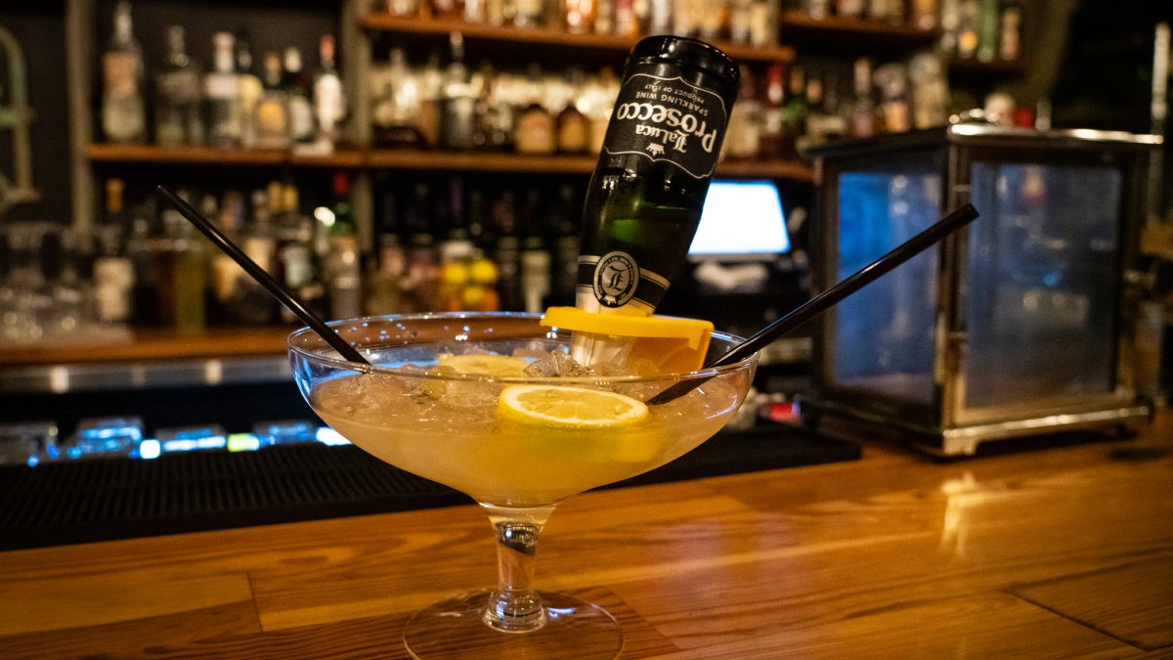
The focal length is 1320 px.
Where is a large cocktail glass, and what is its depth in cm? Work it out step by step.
Position in the image: (500, 457)
Edge pixels: (300, 330), (621, 633)
Apparent size = √((621 - 300)² + (633 - 330)²) = 441 px
Actual size ≈ 16.5 cm
Distance from the camera = focal length · actual size / apparent size = 1320 · 16.5 / 441 = 49.4 cm
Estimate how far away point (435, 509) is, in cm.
65.9
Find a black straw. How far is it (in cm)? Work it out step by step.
Position in the image: (828, 298)
Edge pixels: (647, 402), (976, 209)
Apparent size = √((976 - 647)² + (402 - 209)²) = 381 px
Actual size ≈ 14.4 cm
Distance from the camera = focal length · actual size / apparent size = 1320 · 14.4 / 381 = 49.9 cm
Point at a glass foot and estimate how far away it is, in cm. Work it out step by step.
Position in the image: (491, 642)
Edge pixels: (404, 631), (622, 633)
Apparent size = √((622 - 404)² + (633 - 631)²) = 218 px
Actual size ≈ 8.4 cm
Distance from the camera = focal length · actual size / apparent size = 1320 · 8.4 / 218 = 50.9 cm
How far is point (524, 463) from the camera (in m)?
0.469
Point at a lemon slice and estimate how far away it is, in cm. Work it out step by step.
Position in the image: (569, 407)
Edge pixels: (498, 402), (646, 413)
Apparent size = √((646 - 498)² + (413 - 402)²) = 148 px
Actual size ≈ 5.1 cm
Distance from the camera = focal length · actual size / apparent size = 1320 · 5.1 / 148 = 45.5 cm
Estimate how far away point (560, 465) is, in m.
0.471
